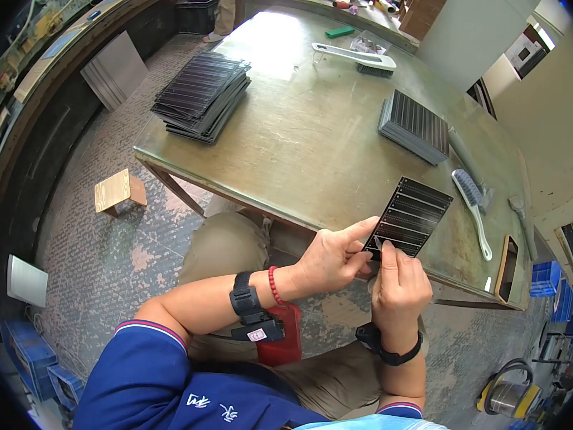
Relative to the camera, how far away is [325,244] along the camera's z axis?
254mm

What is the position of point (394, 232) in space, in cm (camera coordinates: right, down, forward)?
(14.4, 2.5, 26.8)

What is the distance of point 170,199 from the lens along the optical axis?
105.0 cm

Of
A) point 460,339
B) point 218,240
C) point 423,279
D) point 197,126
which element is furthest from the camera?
point 460,339

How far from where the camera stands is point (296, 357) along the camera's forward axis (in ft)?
1.682

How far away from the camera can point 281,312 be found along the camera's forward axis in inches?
32.28

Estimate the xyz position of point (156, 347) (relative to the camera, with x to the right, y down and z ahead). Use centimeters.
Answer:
(-14.2, 14.5, 17.6)

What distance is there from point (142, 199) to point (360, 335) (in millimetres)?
1177

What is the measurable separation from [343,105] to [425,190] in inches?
8.81

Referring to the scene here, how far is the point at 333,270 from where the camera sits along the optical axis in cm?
24.8

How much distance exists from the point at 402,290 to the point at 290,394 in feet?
1.008

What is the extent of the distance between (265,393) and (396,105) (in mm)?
510

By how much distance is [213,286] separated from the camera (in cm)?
27.2

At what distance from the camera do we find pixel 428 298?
0.710 feet

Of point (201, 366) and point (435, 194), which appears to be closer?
point (435, 194)

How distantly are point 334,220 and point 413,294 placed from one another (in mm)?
150

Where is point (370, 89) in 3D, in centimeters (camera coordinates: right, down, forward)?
(17.5, -26.1, 38.2)

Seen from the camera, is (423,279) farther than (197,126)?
No

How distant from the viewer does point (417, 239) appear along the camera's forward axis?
0.892 feet

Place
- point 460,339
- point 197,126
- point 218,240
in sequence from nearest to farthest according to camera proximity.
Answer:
point 197,126, point 218,240, point 460,339

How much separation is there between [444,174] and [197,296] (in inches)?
18.88

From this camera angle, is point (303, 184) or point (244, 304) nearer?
point (244, 304)

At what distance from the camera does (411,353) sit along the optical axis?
232 mm
